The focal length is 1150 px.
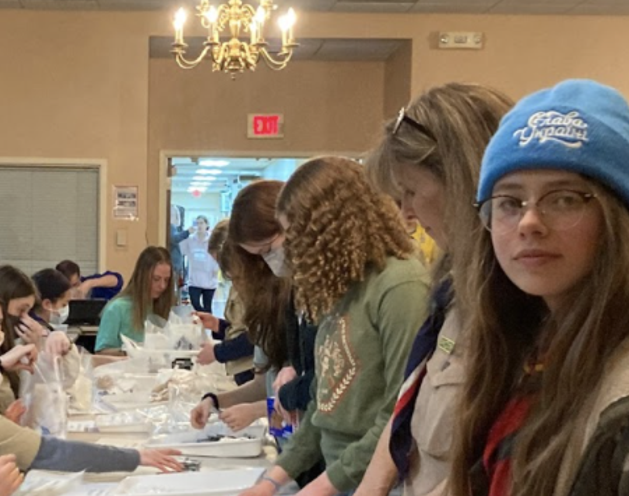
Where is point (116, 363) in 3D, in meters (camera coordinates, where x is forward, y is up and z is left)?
(5.22, -0.53, 0.91)

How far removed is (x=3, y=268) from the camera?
4.09 meters

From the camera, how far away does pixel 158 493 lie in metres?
2.64

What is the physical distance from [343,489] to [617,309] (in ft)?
3.87

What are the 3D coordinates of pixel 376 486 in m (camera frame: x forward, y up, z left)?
(1.85, -0.38, -0.10)

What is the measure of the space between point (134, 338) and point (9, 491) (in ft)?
12.3

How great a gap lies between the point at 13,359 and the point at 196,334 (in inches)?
78.0

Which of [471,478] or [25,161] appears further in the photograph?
[25,161]

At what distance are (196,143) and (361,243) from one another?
8.44 meters

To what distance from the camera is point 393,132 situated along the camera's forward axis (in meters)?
1.74

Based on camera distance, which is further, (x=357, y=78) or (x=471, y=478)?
(x=357, y=78)

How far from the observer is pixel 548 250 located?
112 cm

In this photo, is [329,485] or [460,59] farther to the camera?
[460,59]

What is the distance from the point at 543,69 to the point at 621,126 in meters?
8.68

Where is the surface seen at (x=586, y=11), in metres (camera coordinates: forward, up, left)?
(9.45, 1.82, -2.09)

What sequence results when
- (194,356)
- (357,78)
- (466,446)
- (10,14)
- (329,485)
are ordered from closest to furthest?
(466,446) → (329,485) → (194,356) → (10,14) → (357,78)

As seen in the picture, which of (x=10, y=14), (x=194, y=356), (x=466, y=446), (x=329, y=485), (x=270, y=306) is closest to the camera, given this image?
(x=466, y=446)

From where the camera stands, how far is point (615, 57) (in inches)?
379

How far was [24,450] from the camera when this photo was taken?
2.76m

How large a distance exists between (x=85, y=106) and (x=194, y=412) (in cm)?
603

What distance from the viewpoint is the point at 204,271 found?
9809mm

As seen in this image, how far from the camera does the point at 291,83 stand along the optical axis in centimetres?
1070

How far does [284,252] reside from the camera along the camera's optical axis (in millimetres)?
2511
